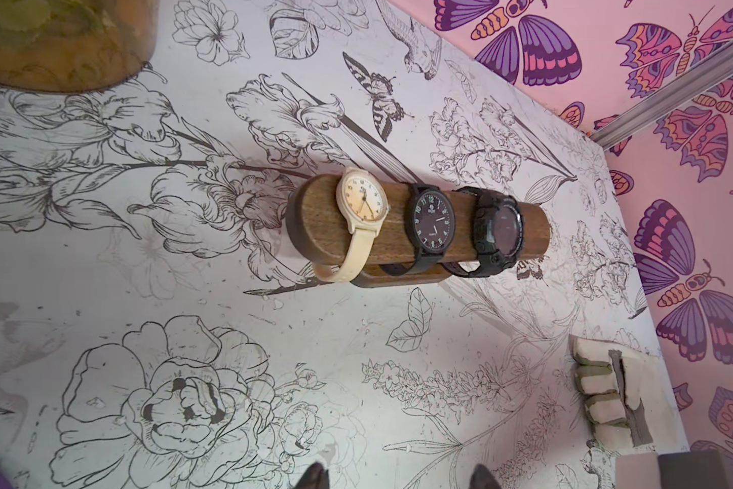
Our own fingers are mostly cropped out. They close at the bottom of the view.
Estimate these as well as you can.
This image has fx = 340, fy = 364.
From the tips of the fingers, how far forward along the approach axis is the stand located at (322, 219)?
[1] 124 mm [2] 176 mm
1

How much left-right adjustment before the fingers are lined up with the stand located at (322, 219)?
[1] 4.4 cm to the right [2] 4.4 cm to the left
2

